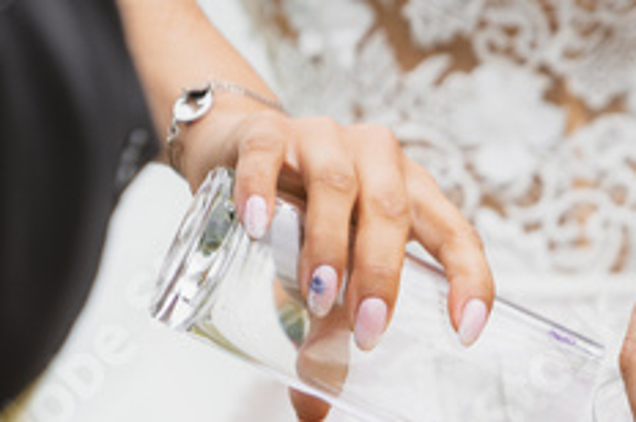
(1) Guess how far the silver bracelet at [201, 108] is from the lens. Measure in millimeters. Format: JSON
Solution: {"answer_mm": 970}
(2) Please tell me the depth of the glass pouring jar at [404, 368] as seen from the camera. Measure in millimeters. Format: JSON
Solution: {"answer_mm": 881}
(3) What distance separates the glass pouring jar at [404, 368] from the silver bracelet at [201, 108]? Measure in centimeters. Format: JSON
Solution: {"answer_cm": 15.4}
